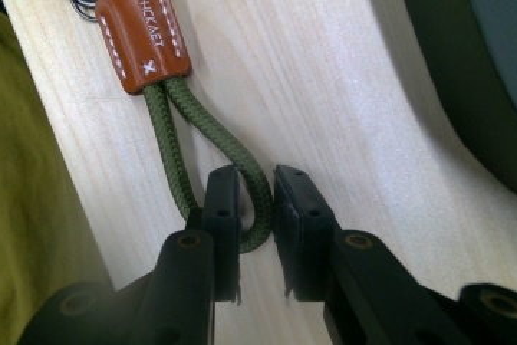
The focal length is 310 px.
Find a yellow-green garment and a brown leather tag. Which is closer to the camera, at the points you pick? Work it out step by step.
Yellow-green garment: pixel (10, 247), depth ≈ 16.7 cm
Brown leather tag: pixel (137, 22), depth ≈ 10.3 cm
Compare the depths: 10.3 < 16.7
Closer to the camera: brown leather tag
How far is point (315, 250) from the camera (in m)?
0.073
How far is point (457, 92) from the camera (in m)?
0.089
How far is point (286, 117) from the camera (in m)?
0.108
